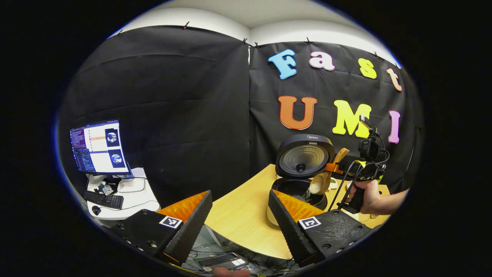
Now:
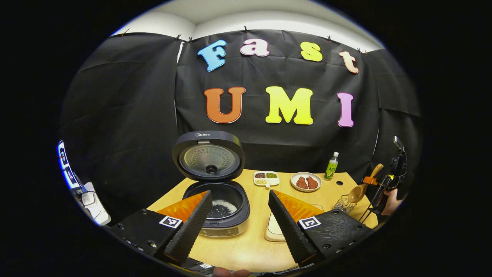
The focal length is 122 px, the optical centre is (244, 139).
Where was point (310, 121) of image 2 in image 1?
[367, 135]
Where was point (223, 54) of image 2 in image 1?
[293, 63]
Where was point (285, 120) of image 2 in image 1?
[348, 133]
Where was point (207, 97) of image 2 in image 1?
[281, 103]
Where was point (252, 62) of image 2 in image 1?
[321, 75]
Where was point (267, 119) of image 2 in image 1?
[334, 130]
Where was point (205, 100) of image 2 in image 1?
[279, 106]
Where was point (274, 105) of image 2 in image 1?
[340, 117]
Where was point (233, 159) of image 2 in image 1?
[322, 160]
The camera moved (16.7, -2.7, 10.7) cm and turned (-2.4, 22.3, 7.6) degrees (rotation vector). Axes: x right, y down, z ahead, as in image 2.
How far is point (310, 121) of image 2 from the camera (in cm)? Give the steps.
In image 1: (367, 135)
Lens distortion: too large to triangulate
Estimated depth ≈ 74.7 cm
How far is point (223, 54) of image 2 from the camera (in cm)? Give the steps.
In image 1: (293, 63)
Lens distortion: too large to triangulate
Estimated depth ≈ 75.4 cm
